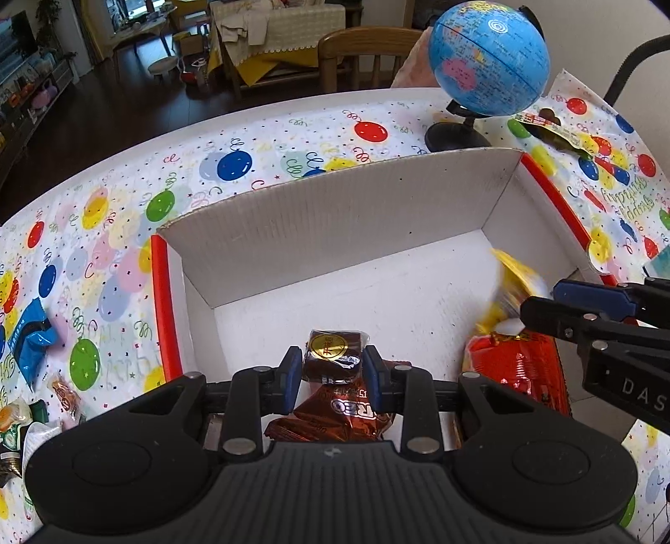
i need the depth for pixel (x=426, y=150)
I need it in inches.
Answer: 14.0 inches
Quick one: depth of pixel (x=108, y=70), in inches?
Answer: 91.7 inches
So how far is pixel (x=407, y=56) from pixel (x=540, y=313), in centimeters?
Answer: 75.1 centimeters
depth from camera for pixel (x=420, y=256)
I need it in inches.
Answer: 10.9 inches
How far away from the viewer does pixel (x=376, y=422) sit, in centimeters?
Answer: 16.3 centimeters
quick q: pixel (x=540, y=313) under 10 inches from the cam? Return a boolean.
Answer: true
